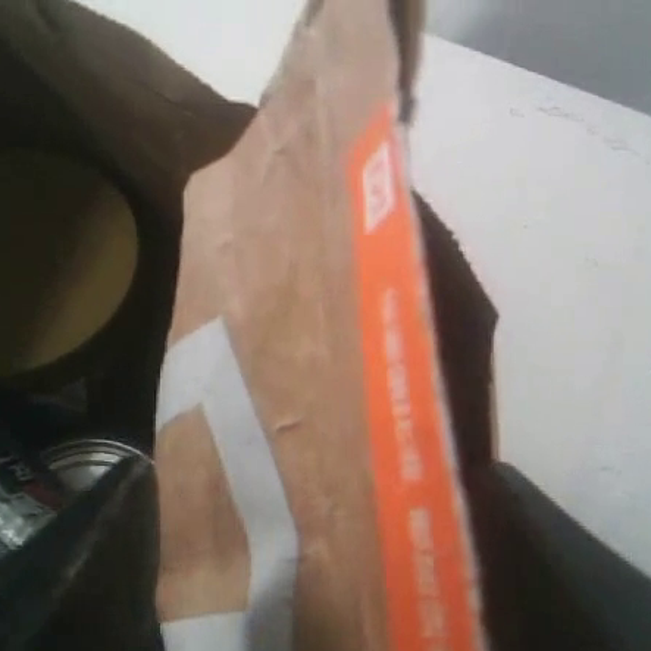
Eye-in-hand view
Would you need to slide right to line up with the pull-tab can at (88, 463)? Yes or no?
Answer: no
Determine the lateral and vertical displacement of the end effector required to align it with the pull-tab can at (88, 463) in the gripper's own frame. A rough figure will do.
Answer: To center the pull-tab can at (88, 463) on the tool axis, the gripper moves 0.08 m to the left and 0.07 m down.
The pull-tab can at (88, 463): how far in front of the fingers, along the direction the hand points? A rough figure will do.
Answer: Only counting the approach direction, the pull-tab can at (88, 463) is forward of the fingertip plane by 0.14 m.
